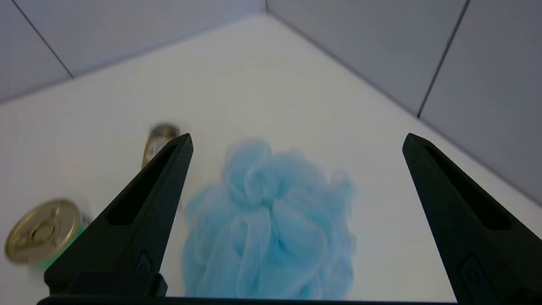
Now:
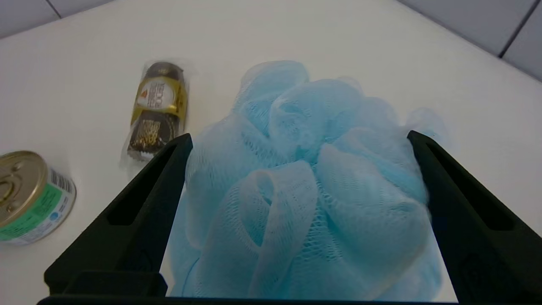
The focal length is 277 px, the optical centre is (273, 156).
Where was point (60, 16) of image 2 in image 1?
[73, 77]
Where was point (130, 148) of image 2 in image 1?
hidden
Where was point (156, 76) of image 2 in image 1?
[160, 135]
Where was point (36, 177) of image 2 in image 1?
[72, 220]
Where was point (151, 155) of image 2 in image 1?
hidden
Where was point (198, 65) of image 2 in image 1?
[192, 123]
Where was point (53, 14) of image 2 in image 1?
[67, 75]
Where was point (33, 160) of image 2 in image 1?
[68, 207]
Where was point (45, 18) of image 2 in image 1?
[60, 78]
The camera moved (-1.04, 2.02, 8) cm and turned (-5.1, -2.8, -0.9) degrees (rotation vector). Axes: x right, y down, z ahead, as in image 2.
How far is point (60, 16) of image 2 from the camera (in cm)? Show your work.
Same point in image 1: (73, 77)
Lens distortion: small
With the camera's turn undone = (73, 77) rotated by (5.1, 2.8, 0.9) degrees = (89, 50)
Disparity in y = 50 − 16 = 34 px
Pixels from centre = 50 − 156 = -106 px
Depth = (focal length × move down − pixels from centre × move ahead) / disparity = (277 × 2.02 − (-106) × 8) / 34 = (559.54 − (-848)) / 34 = 1407.54 / 34 = 41.4 cm
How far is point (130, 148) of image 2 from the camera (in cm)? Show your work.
Same point in image 1: hidden, so can't triangulate
Depth ≈ 22.7 cm
